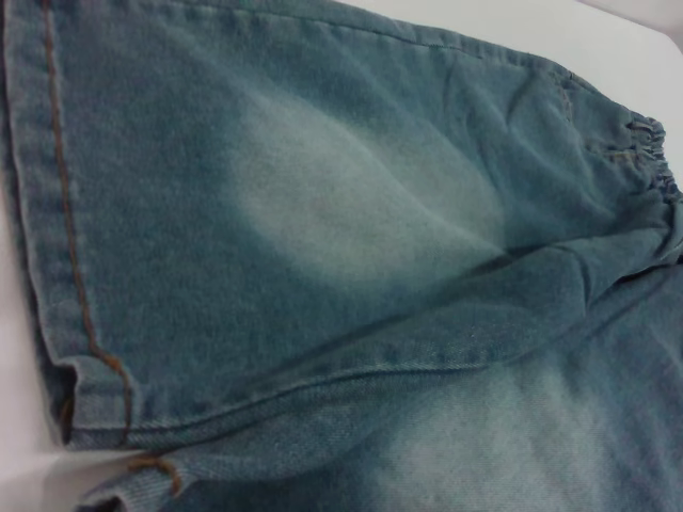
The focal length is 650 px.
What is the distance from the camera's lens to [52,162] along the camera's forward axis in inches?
8.28

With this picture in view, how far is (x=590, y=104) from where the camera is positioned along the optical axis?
1.542 feet

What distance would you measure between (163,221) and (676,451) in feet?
0.953

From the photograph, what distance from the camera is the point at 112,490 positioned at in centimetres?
15.8

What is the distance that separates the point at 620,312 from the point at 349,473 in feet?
0.674

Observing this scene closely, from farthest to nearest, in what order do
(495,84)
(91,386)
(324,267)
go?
1. (495,84)
2. (324,267)
3. (91,386)

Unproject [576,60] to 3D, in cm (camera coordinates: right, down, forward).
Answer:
(19.3, -15.9, 52.4)

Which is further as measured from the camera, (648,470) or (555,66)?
(555,66)

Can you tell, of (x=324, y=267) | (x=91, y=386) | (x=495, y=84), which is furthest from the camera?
(x=495, y=84)

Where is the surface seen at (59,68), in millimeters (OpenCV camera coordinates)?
(-95, -66, 227)

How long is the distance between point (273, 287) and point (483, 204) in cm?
15.1

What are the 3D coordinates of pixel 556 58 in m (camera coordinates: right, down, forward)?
(0.169, -0.154, 0.502)

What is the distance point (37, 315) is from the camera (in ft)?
0.623

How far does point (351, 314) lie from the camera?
25.7cm

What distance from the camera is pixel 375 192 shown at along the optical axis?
294 millimetres

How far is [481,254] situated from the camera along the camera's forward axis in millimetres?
312

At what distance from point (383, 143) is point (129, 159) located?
0.132 metres

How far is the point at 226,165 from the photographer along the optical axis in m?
0.252

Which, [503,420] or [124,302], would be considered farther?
[503,420]

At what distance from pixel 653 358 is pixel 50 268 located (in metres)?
0.319

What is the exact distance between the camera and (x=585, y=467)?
297 millimetres

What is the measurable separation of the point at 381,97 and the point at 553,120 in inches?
5.92

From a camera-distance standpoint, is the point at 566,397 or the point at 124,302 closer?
the point at 124,302
